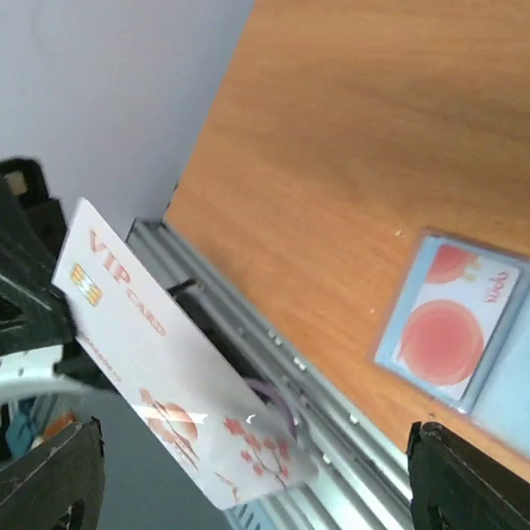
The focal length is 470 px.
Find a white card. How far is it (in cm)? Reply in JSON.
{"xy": [235, 448], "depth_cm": 12.1}
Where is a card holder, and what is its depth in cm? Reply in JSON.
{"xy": [518, 341], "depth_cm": 25.7}
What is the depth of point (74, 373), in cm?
38.8
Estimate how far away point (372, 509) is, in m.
0.317
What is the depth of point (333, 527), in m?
0.337
